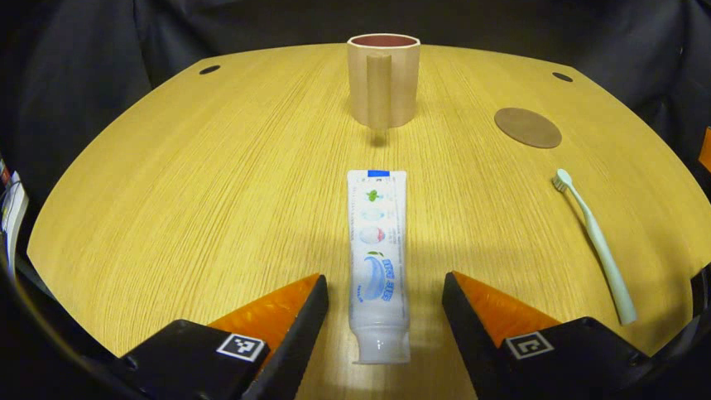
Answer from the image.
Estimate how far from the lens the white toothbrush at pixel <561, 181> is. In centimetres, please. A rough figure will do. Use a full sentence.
The white toothbrush at pixel <561, 181> is at a depth of 21 cm.
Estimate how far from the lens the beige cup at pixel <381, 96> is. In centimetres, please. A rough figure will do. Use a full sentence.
The beige cup at pixel <381, 96> is at a depth of 23 cm.
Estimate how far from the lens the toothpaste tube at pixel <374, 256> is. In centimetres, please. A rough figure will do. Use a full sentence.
The toothpaste tube at pixel <374, 256> is at a depth of 15 cm.
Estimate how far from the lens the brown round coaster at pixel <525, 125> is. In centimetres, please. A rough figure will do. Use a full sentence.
The brown round coaster at pixel <525, 125> is at a depth of 29 cm.
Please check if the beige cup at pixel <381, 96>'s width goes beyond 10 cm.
No
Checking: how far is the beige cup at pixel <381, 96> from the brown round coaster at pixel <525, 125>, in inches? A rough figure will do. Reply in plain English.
Straight-line distance, the beige cup at pixel <381, 96> to the brown round coaster at pixel <525, 125>: 7 in.
